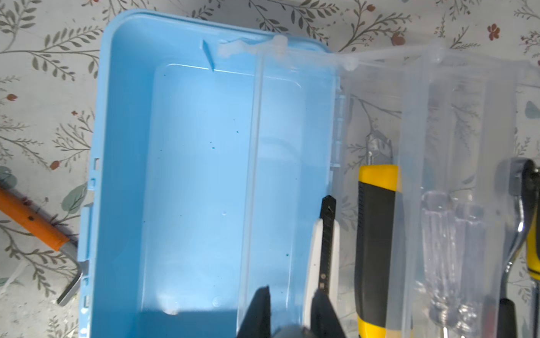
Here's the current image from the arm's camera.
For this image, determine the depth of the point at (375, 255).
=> 17.0 cm
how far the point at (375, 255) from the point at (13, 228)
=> 29.6 cm
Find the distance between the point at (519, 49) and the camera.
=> 26.2 cm
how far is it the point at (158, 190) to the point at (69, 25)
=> 15.3 cm
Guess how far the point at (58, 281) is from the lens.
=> 24.5 cm
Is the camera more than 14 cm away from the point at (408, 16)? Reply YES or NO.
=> YES
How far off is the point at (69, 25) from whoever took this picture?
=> 23.3 cm
